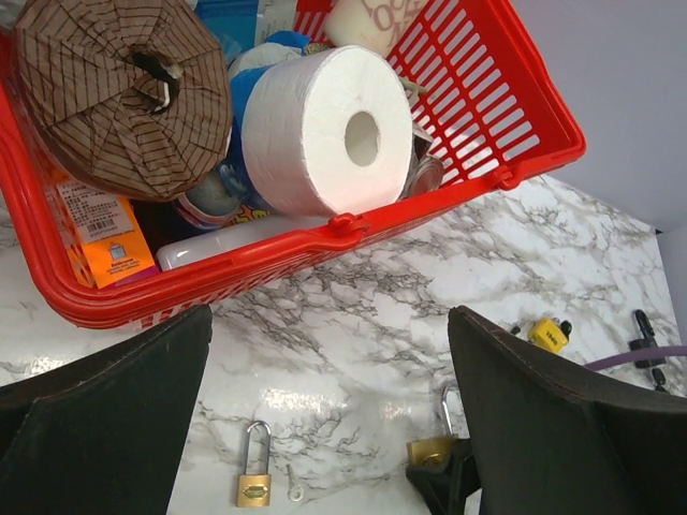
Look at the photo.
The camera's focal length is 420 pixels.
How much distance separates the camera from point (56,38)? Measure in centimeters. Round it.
20 cm
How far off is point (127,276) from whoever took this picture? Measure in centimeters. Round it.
29 cm
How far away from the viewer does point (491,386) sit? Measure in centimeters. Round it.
11 cm
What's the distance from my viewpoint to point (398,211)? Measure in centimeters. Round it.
27 cm
